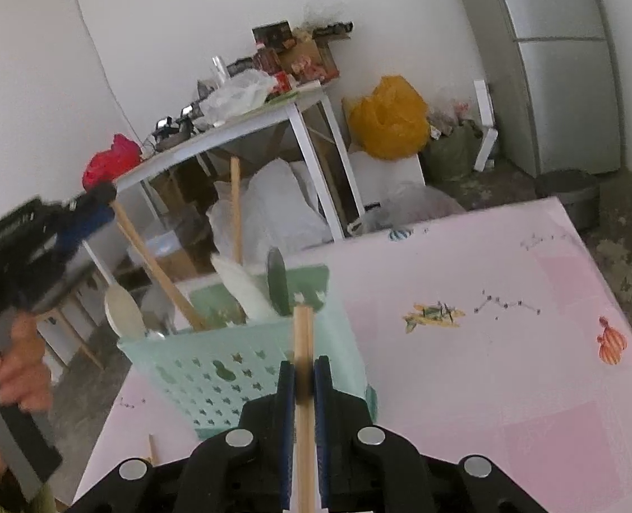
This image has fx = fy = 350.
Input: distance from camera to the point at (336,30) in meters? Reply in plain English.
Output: About 1.64 m.
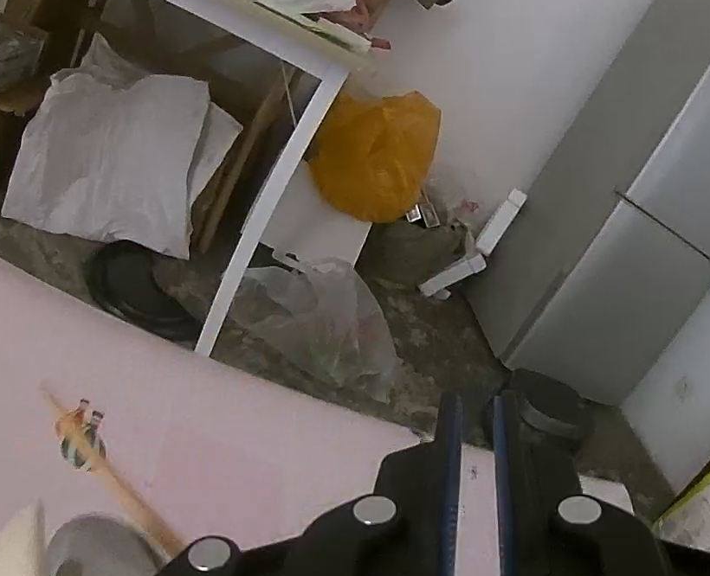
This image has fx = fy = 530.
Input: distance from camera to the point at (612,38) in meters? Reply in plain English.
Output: About 1.80 m.
